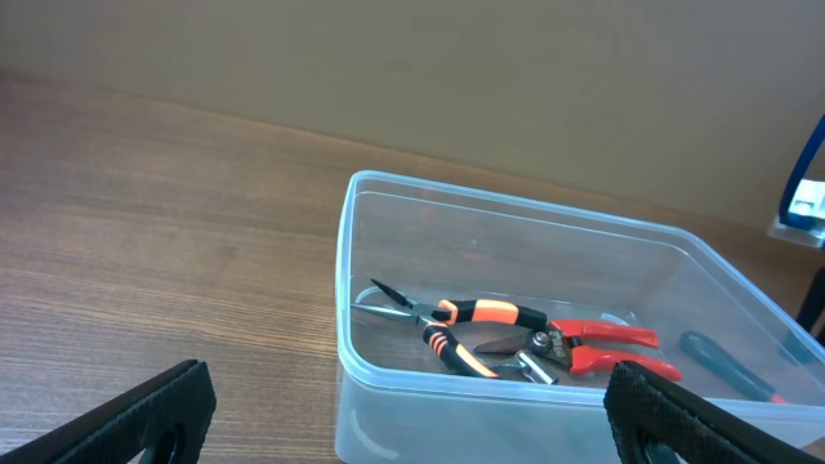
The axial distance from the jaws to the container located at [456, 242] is 240 millimeters.
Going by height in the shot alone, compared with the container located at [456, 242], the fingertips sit lower.
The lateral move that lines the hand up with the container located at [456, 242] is 35 millimeters right.
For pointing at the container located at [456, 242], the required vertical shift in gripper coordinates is down.
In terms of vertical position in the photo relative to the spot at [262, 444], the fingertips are further up.
